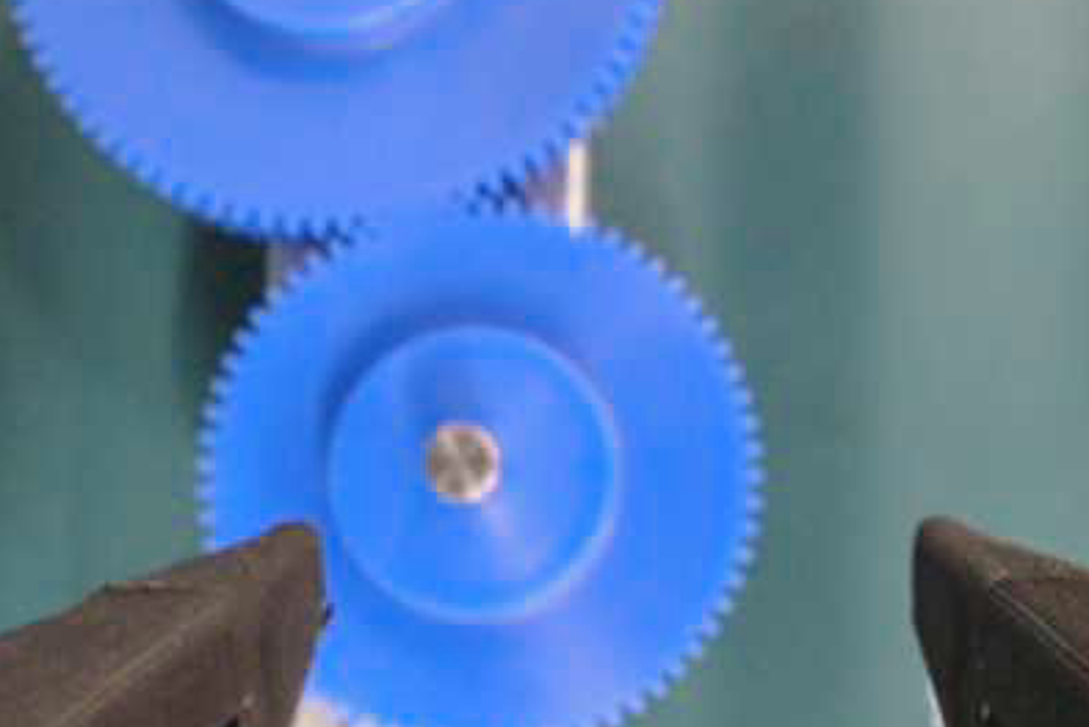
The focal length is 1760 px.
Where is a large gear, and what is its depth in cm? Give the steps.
Pixel: (305, 64)
Edge pixels: (23, 33), (650, 33)
Apparent size = 650 - 23 = 627 px
Real size ≈ 11.6 cm
Distance = focal length * real size / apparent size = 1760 * 11.6 / 627 = 32.6 cm
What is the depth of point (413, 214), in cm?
32.1
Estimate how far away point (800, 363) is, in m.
0.373
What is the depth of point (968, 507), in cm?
37.1
